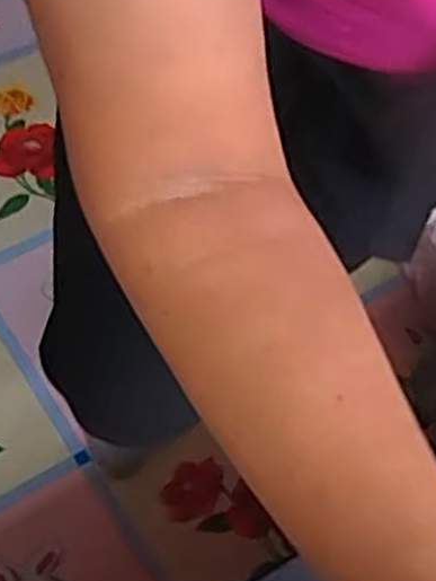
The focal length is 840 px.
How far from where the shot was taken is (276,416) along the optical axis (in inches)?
12.03

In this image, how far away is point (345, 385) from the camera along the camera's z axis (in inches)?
12.10

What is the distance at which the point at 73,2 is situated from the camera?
28.0cm

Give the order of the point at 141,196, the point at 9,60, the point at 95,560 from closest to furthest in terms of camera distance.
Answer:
the point at 141,196 < the point at 95,560 < the point at 9,60

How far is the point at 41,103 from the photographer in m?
1.081

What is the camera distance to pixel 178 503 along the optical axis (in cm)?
88.9

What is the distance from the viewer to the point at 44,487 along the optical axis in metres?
0.871

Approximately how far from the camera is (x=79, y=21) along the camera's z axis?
282 mm

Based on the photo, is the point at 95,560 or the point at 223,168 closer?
the point at 223,168

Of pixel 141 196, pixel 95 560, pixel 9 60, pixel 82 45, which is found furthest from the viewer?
pixel 9 60

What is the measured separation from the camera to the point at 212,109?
313 millimetres

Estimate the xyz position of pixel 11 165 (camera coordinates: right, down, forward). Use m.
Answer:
(-0.258, -0.155, 1.048)

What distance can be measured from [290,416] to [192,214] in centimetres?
8.5

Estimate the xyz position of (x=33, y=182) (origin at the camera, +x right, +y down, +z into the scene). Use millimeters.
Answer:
(-230, -133, 1043)

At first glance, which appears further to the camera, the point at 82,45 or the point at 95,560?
the point at 95,560

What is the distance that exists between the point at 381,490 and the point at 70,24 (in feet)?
0.624

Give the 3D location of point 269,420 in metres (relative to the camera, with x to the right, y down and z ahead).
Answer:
(0.019, 0.048, 0.307)

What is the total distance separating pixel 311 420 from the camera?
0.302 m

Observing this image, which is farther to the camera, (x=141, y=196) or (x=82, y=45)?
(x=141, y=196)

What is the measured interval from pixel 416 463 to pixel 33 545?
0.636 metres

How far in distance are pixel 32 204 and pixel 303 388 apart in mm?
778

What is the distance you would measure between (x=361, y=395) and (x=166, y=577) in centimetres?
60.0

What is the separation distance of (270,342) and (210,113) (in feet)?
0.282
